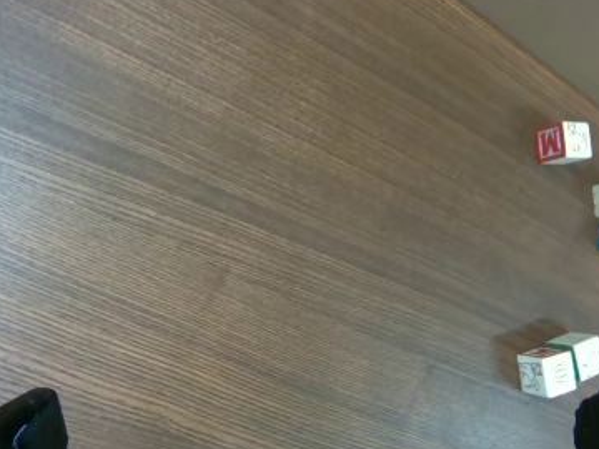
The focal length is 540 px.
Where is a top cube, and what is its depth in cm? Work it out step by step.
Pixel: (564, 140)
Edge pixels: (538, 143), (589, 143)
Apparent span = 589 - 538 = 51 px
Physical span ≈ 4.0 cm
Depth = focal length * physical span / apparent span = 540 * 4.0 / 51 = 42.4 cm
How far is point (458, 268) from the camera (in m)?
0.417
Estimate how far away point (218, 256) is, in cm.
34.1
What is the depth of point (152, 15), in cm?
33.9
